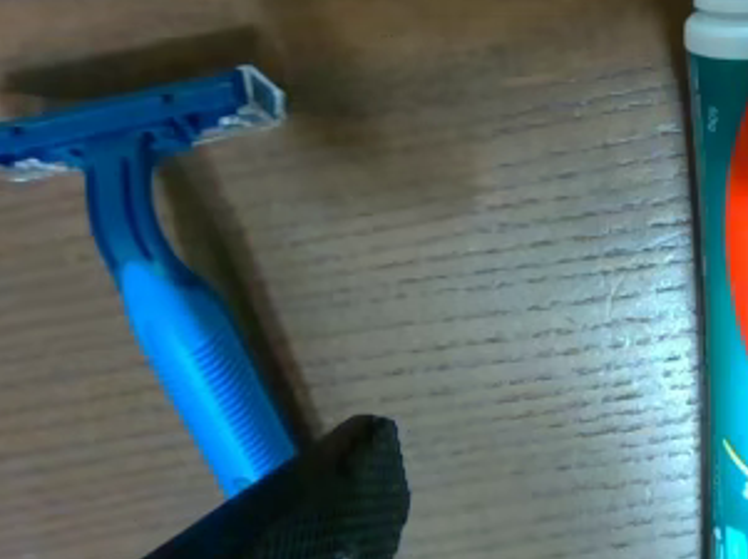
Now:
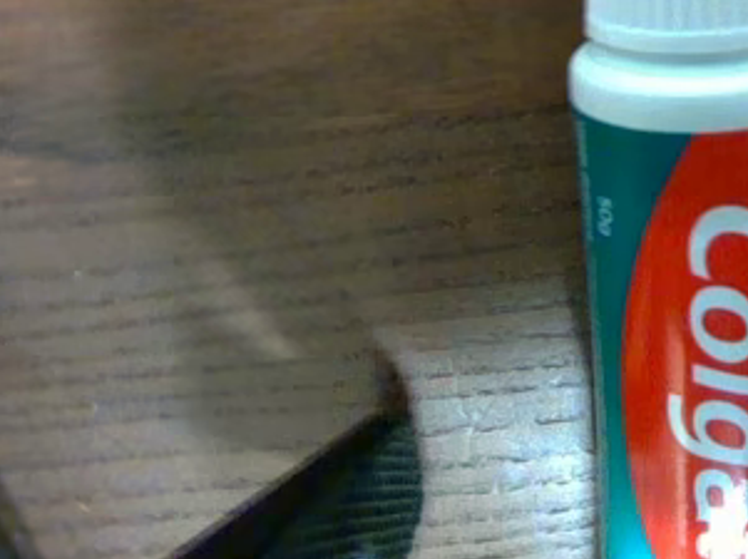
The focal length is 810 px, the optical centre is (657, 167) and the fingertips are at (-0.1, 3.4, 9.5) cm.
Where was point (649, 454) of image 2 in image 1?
[743, 278]
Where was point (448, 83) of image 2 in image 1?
[595, 50]
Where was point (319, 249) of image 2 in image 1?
[509, 169]
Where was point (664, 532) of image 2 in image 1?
out of view
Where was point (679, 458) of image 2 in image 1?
out of view
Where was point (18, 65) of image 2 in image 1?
[320, 55]
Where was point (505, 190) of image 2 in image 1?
[635, 120]
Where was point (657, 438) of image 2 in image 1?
out of view
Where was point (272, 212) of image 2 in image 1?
[478, 145]
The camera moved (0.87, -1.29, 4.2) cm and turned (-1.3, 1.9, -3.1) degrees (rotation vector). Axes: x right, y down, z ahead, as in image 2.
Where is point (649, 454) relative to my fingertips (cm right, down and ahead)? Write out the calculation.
Same point in image 1: (743, 278)
Lens distortion: small
Corrected for the turn = (743, 278) rotated by (1.3, -1.9, 3.1) degrees = (710, 263)
Parallax in y = 263 − 454 = -191 px
Pixels from centre = 263 − 167 = 96 px
Depth = (focal length × move down − pixels from centre × move ahead) ÷ parallax = (810 × (-1.29) − 96 × 4.2) ÷ (-191) = (-1044.9 − 403.2) ÷ (-191) = -1448.1 ÷ (-191) = 7.6 cm
Right of the camera = (x − centre x) × depth ÷ focal length = (649 − 657) × 7.6 ÷ 810 = -0.1 cm
Down from the camera = (y − centre y) × depth ÷ focal length = (454 − 167) × 7.6 ÷ 810 = 2.7 cm
Offset = (right, down, depth) − fingertips = (-0.1, 2.7, 7.6) − (-0.1, 3.4, 9.5) = (0.0, -0.7, -1.9) cm
If I closed now, would that point be between the fingertips? maybe
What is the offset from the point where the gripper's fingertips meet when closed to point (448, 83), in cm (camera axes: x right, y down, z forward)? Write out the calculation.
Same point in image 1: (595, 50)
Lens distortion: small
Corrected for the turn = (595, 50) rotated by (1.3, -1.9, 3.1) degrees = (575, 27)
Parallax in x = 575 − 448 = 127 px
Pixels from centre = 575 − 657 = -82 px
Depth = (focal length × move right − pixels from centre × move ahead) ÷ parallax = (810 × 0.87 − (-82) × 4.2) ÷ 127 = (704.7 − (-344.4)) ÷ 127 = 1049.1 ÷ 127 = 8.3 cm
Right of the camera = (x − centre x) × depth ÷ focal length = (448 − 657) × 8.3 ÷ 810 = -2.1 cm
Down from the camera = (y − centre y) × depth ÷ focal length = (83 − 167) × 8.3 ÷ 810 = -0.9 cm
Offset = (right, down, depth) − fingertips = (-2.1, -0.9, 8.3) − (-0.1, 3.4, 9.5) = (-2.0, -4.3, -1.2) cm
If I closed now, would that point be between the fingertips? no
